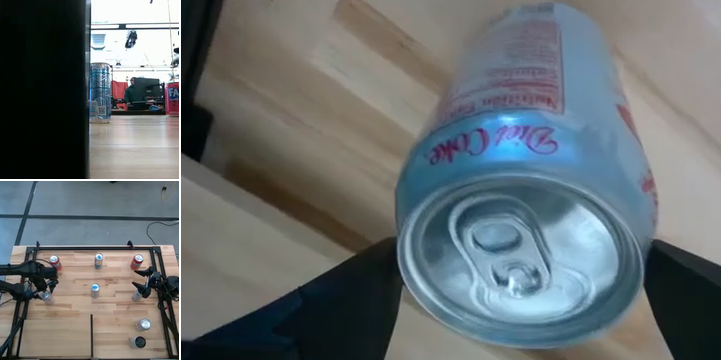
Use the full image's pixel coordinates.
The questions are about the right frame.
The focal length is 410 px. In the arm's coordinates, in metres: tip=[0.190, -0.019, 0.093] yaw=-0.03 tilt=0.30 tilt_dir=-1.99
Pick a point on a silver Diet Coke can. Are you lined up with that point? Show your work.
Silver Diet Coke can: pixel (520, 226)
Going straight down, the gripper lands at: (524, 255)
Offset right in the picture ≈ -0.002 m
Offset up in the picture ≈ 0.017 m
Picture right, in the arm's axes = (cos(yaw), sin(yaw)) = (cos(-0.03), sin(-0.03)) = (1.000, -0.030)
Picture up, in the arm's axes = (-sin(yaw), cos(yaw)) = (0.030, 1.000)
Move = offset right * picture right + offset up * picture up = -0.002 * (1.000, -0.030) + 0.017 * (0.030, 1.000) = (-0.001, 0.017) m
Target = tip + move = (0.190, -0.019) + (-0.001, 0.017) = (0.189, -0.002) m
Distance to move = sqrt((-0.001)^2 + 0.017^2) = 0.017 m
Lined up (within 0.02 m)? 0.017 < 0.02, so yes
